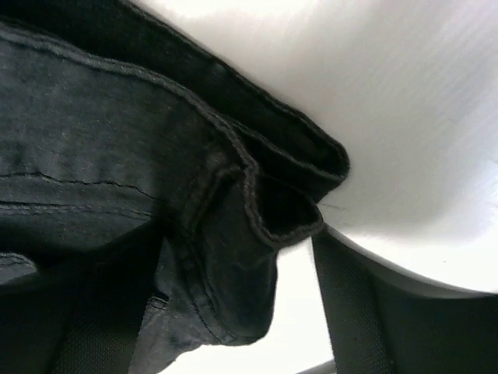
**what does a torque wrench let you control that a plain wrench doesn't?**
How much torque is applied to the fastener

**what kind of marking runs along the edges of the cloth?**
Lines of stitching

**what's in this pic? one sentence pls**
A close-up of crumpled dark fabric with stitched seams, lying on a white surface between two blurry dark gripper fingers.

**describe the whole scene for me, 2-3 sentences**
A dark, nearly black garment or piece of cloth is bunched and folded on the left and centre of the view, with thick stitched seams showing. The surface to the right is plain white with soft shadows. Two out-of-focus dark gripper fingers come in from the bottom, on either side of a fold of the cloth.

